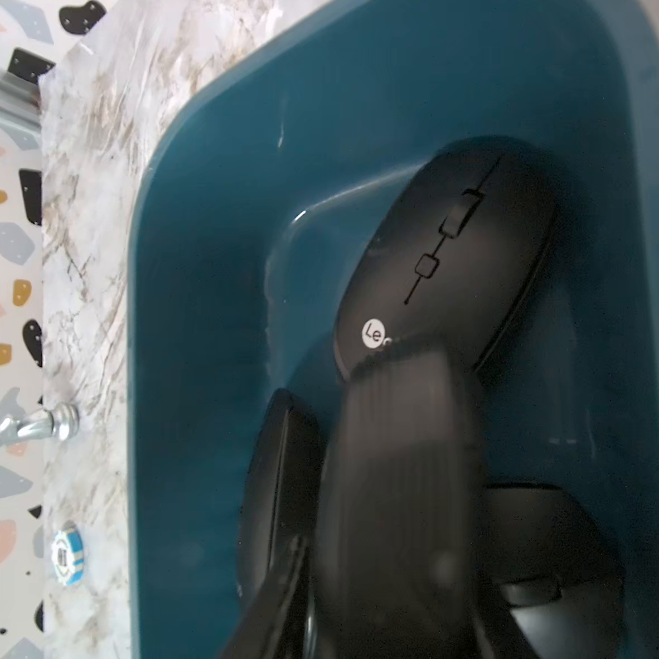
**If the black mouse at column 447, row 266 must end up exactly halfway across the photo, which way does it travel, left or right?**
Left

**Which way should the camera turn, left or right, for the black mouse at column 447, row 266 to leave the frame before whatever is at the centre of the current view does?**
Left

